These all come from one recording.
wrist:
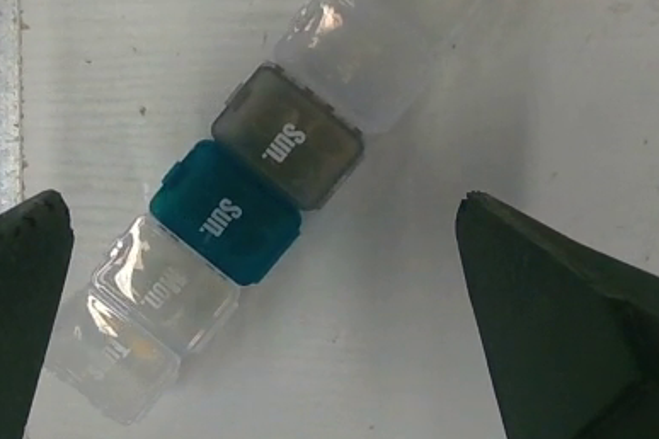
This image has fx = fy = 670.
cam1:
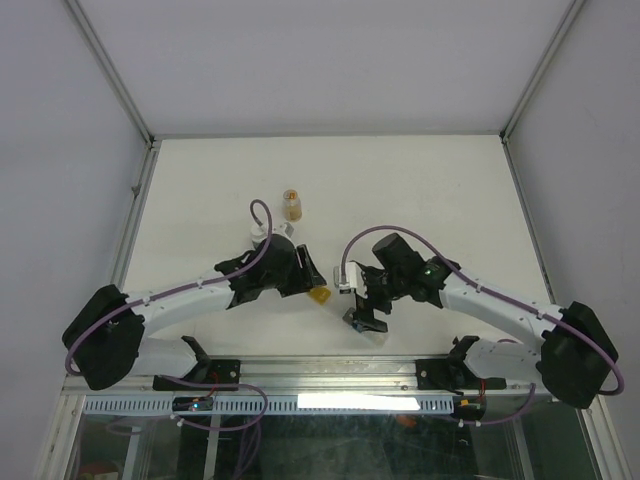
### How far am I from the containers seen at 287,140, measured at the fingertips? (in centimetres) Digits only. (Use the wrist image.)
4

